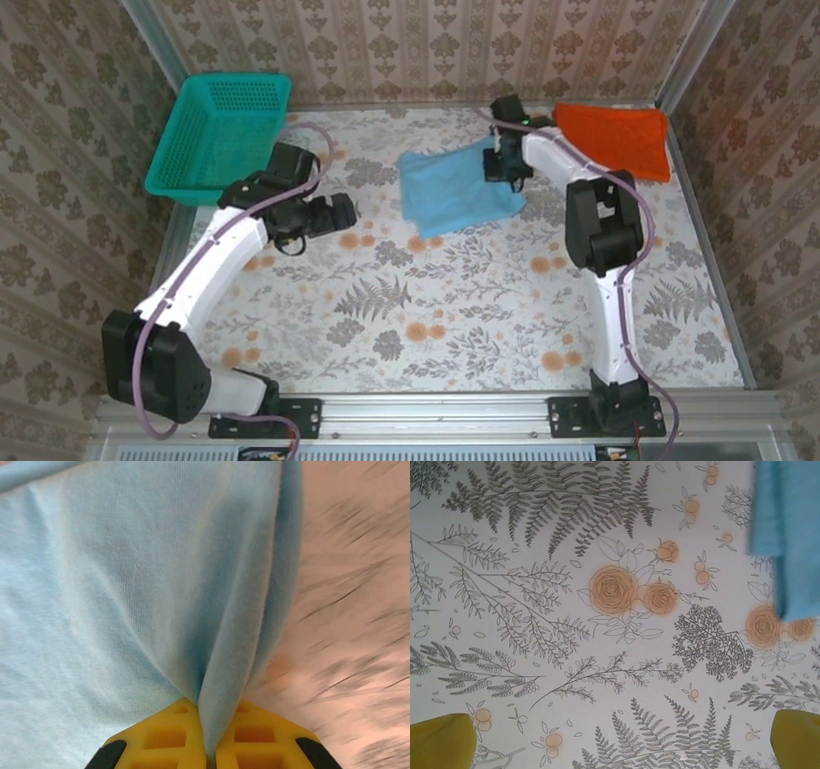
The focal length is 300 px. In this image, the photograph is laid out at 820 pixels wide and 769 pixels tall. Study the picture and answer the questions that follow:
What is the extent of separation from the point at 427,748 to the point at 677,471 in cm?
25.4

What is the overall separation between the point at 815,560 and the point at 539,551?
0.249 metres

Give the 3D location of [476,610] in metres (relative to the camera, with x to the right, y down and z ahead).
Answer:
(-0.103, -0.004, 0.222)

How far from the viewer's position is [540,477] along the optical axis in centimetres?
22.7

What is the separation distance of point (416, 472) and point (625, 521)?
0.154 m

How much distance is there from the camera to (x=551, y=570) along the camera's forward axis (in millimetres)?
232

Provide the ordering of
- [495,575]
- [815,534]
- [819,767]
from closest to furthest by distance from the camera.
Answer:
[819,767] → [495,575] → [815,534]

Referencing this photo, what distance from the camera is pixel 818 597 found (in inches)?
10.76

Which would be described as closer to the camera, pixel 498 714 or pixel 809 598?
pixel 498 714

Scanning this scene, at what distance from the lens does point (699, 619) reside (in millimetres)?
261

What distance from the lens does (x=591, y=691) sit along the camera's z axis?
0.244 m

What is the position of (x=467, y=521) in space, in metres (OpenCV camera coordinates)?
(-0.108, -0.068, 0.218)

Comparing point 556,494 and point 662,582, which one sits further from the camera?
point 662,582

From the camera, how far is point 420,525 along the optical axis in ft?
0.694

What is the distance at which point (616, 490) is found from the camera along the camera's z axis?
9.45 inches

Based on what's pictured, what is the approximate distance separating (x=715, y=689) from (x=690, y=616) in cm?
7.1

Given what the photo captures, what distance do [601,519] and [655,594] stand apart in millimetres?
76

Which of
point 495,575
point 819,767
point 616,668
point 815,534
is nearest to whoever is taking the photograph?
point 819,767

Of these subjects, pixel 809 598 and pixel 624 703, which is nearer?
pixel 624 703

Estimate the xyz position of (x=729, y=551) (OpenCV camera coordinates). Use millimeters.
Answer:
(101, -56, 264)

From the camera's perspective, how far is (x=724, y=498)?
26.0cm

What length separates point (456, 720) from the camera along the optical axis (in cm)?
8.6

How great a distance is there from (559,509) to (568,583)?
2.25 inches
